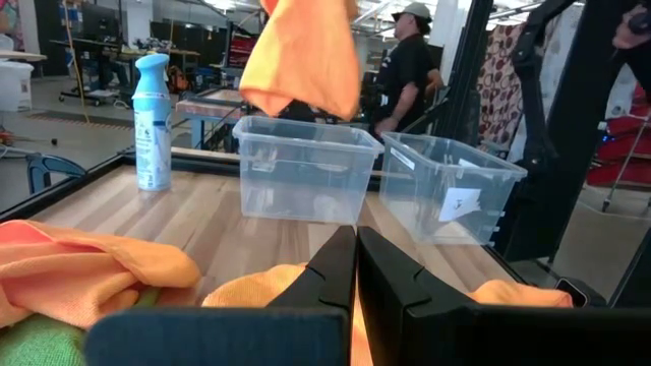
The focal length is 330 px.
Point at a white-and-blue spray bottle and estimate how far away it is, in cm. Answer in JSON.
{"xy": [153, 121], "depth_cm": 57.7}
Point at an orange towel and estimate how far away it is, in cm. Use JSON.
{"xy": [254, 290], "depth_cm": 32.1}
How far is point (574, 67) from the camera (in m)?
1.975
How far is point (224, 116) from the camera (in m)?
1.739
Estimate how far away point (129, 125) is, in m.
4.304
